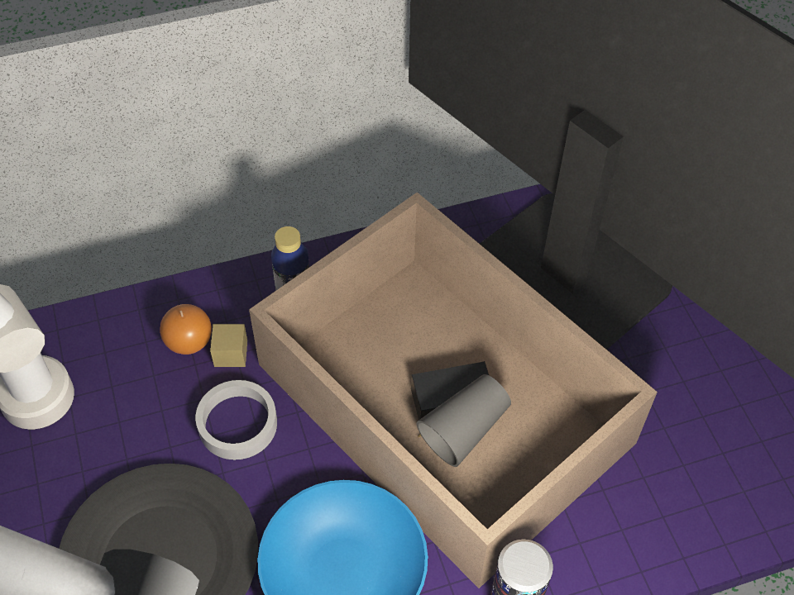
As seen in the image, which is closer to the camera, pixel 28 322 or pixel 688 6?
pixel 688 6

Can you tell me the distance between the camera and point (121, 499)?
4.005 feet

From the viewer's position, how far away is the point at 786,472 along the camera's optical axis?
4.136ft

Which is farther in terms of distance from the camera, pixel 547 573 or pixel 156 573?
pixel 547 573

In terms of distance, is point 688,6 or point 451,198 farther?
point 451,198

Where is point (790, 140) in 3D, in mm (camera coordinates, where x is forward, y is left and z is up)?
(1004, -361, 145)

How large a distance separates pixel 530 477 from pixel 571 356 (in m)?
0.146

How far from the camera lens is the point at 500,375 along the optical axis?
4.356ft

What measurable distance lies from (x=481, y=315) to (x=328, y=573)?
1.241 feet

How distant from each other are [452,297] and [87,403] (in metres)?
0.467

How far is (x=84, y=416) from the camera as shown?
4.242ft

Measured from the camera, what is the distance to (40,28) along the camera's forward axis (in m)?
2.835

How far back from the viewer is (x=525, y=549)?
1.063 metres

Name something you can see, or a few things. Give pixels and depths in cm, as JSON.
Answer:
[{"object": "monitor", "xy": [632, 152], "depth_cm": 118.5}]

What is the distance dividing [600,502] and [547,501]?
0.122 m

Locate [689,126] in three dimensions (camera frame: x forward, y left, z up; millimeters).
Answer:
(1095, -293, 171)

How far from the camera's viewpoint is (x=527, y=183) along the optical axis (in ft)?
5.901

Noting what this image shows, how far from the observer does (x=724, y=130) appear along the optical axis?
106.2 centimetres
